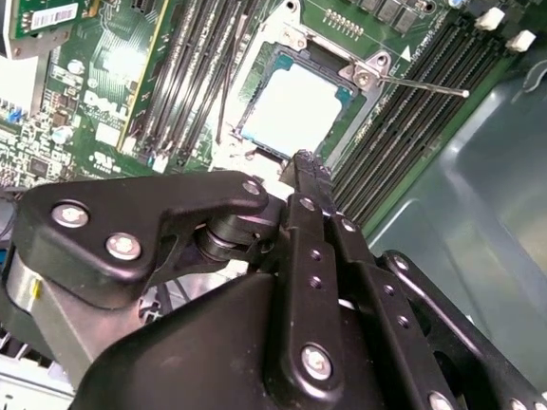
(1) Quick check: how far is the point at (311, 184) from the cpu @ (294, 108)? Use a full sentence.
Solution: A string stretched from the point at (311, 184) to the cpu @ (294, 108) would measure 0.083 metres.
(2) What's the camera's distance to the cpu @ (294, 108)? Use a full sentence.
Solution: Seen from the camera, the cpu @ (294, 108) lies at a depth of 0.211 metres.
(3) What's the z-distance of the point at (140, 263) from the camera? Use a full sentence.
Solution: The point at (140, 263) lies at roughly 0.069 metres from the camera.
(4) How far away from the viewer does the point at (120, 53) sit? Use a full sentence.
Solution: From the viewpoint of this photo, the point at (120, 53) is 0.206 metres away.
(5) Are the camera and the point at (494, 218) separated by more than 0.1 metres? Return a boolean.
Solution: true
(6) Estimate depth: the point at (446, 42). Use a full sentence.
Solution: The point at (446, 42) lies at roughly 0.195 metres from the camera.
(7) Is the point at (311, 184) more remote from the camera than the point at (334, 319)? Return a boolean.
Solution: true
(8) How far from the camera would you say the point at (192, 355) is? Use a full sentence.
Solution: In this image, the depth of the point at (192, 355) is roughly 0.060 metres.
